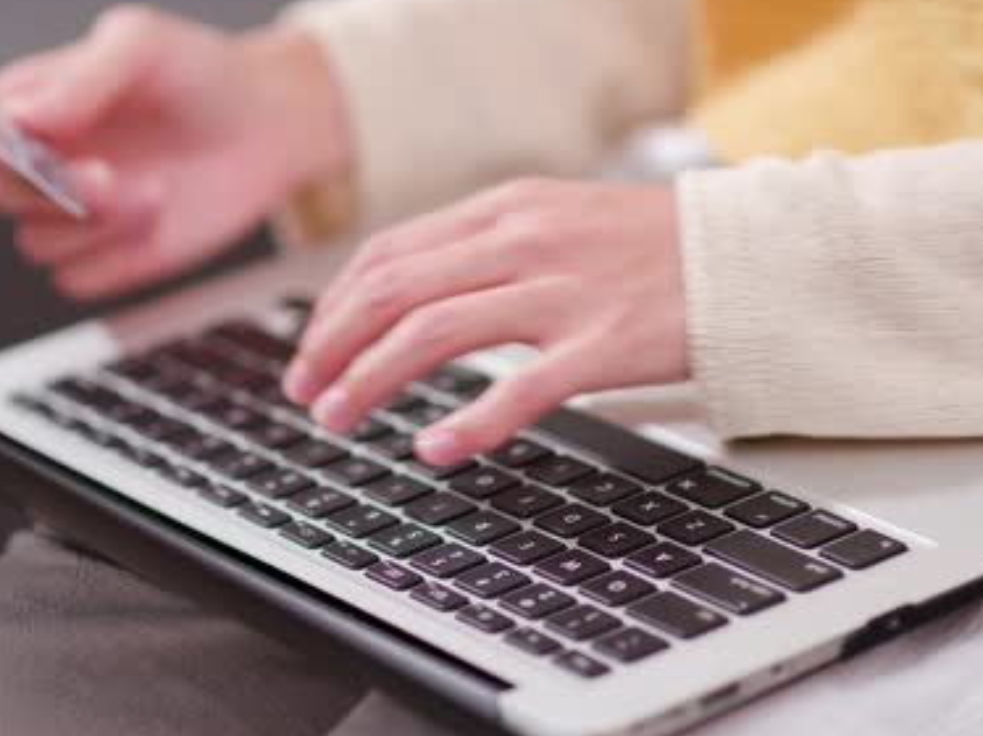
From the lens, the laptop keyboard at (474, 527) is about 0.654 m away.
